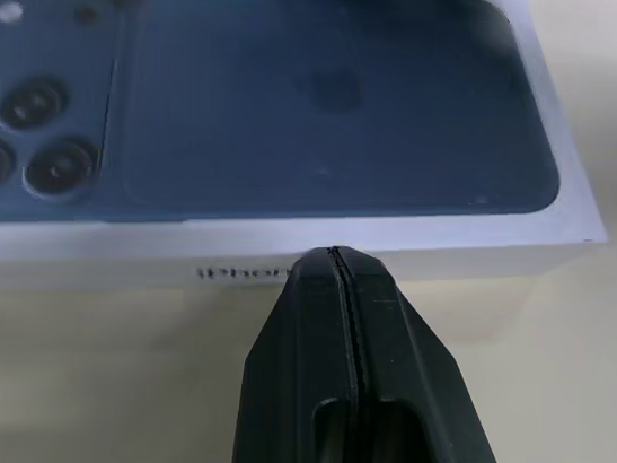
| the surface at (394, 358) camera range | 6.2 centimeters |
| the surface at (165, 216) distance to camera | 9.5 centimeters |
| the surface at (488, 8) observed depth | 13.3 centimeters |
